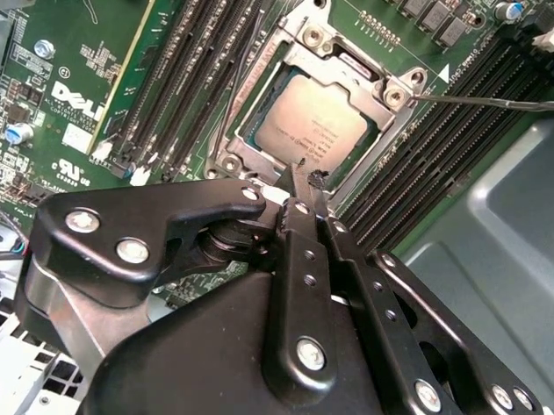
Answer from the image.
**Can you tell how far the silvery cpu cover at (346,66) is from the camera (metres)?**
~0.153 metres

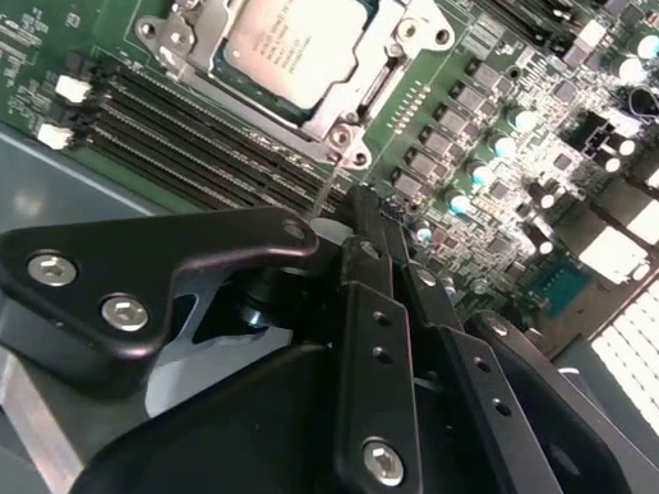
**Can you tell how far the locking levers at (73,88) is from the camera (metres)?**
~0.180 metres

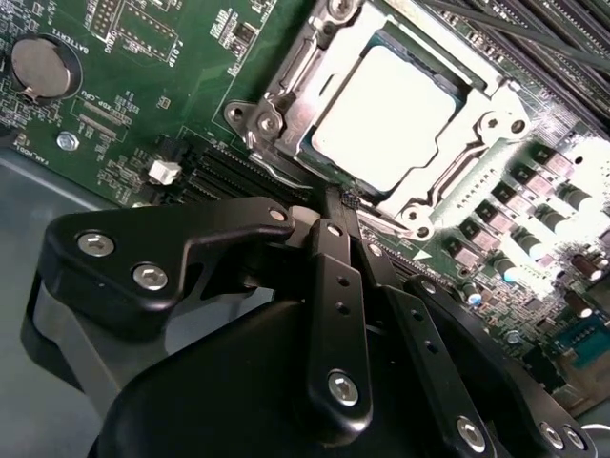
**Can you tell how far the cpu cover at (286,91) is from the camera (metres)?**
~0.135 metres

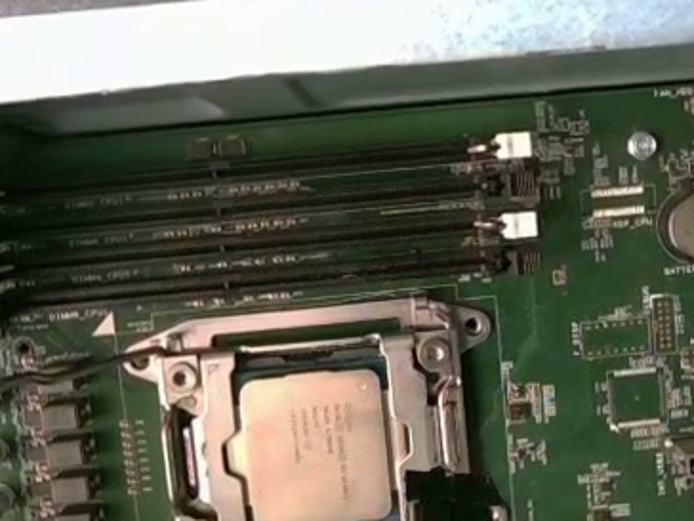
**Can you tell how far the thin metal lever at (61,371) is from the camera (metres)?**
~0.210 metres

